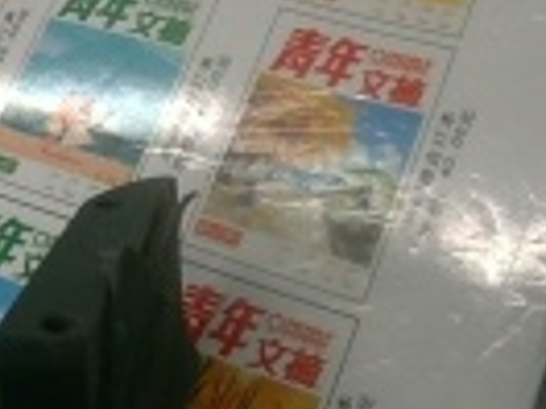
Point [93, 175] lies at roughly 11.0 cm from the camera.
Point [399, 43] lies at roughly 10.1 cm from the camera.
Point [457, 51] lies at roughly 9.8 cm from the camera.
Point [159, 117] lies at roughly 11.0 cm from the camera.
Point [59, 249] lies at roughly 7.9 cm from the camera.
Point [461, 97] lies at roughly 9.6 cm from the camera.
